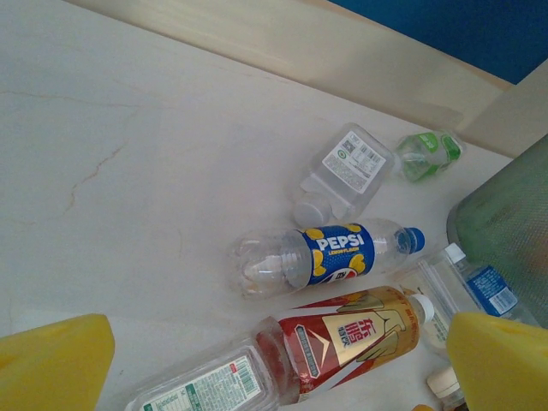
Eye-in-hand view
If the blue-labelled bottle at 479,287 slid into the blue-capped Pepsi bottle at 330,257, which way would the blue-capped Pepsi bottle at 330,257 get knocked from the camera's view, right or left? -> left
When the wrist drifts left in the image from above the blue-capped Pepsi bottle at 330,257, is it going away from or toward the blue-labelled bottle at 479,287? -> away from
If you had to nudge the red-and-gold bottle at 342,338 into the gripper's reach, which direction, left or right, in the camera frame would you nudge it? -> left
